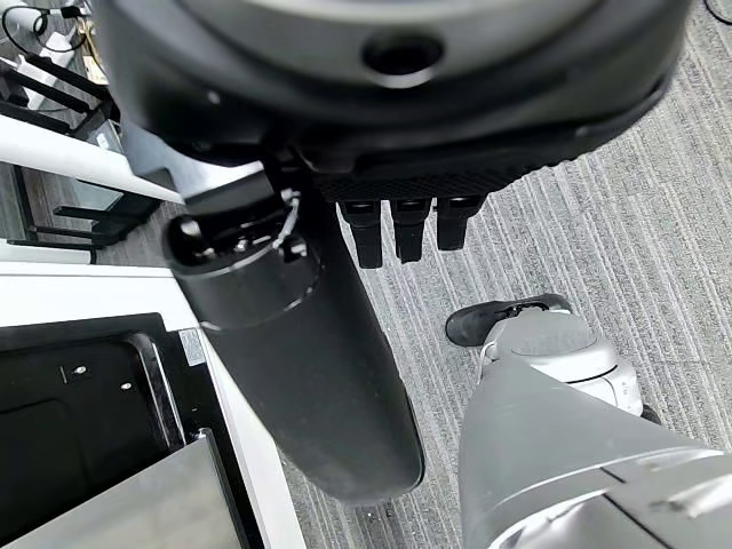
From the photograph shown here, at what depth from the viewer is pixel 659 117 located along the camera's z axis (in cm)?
55.1

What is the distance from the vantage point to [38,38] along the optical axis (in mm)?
853

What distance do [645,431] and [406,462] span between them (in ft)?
0.274

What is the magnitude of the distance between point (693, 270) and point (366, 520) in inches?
28.13

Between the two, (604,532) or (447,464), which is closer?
(604,532)

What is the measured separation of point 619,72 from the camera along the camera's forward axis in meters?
0.044

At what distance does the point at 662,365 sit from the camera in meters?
0.552

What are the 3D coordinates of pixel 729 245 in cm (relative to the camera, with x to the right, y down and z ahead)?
(56.9, -6.3, 53.0)

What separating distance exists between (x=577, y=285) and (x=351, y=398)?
0.615 meters

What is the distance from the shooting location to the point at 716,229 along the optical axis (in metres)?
0.534

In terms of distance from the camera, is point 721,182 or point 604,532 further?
point 721,182

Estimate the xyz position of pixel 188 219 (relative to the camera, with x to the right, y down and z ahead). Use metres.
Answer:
(-0.032, -0.012, 0.062)

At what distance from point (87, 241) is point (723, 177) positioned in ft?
4.158

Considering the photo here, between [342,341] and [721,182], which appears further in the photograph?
[721,182]

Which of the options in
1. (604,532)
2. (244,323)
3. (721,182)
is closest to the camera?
(244,323)

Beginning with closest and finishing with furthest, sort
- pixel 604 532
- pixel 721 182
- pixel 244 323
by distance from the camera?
pixel 244 323
pixel 604 532
pixel 721 182

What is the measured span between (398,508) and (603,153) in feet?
2.374

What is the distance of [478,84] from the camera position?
43 millimetres

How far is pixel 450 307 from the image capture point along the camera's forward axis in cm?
62.3

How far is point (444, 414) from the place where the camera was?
62.7 cm

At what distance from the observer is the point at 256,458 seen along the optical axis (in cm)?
67.1

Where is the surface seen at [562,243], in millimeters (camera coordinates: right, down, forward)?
(335, -72, 585)

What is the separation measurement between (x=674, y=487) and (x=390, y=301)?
565 millimetres
